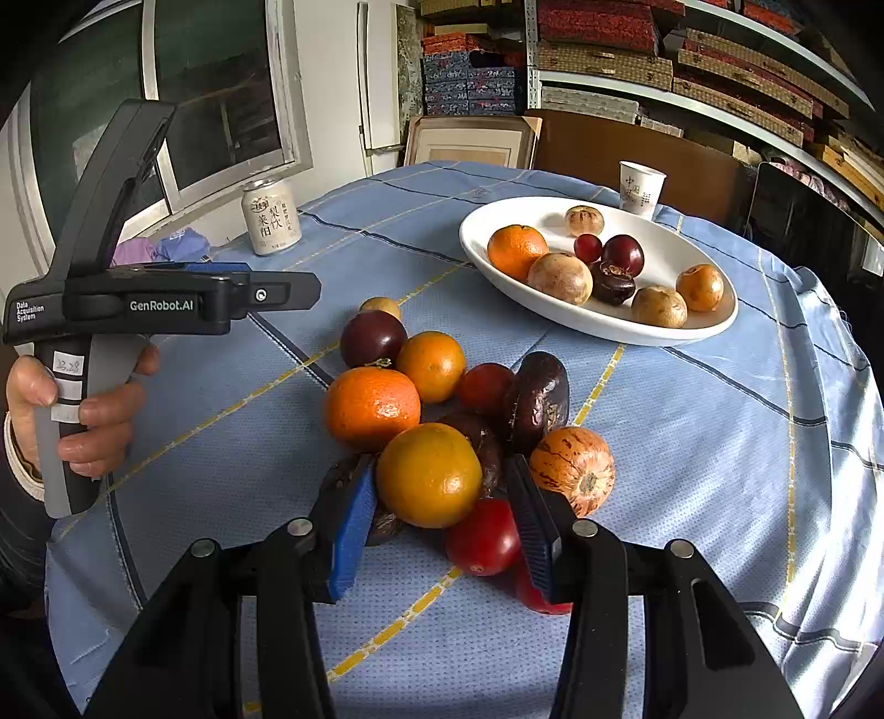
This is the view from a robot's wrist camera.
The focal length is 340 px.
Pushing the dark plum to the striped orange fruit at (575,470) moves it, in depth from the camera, closer
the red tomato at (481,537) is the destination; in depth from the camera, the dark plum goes closer
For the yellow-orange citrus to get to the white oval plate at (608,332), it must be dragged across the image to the right.
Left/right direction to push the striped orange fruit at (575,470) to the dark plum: left.
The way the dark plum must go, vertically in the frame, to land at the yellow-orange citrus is down.
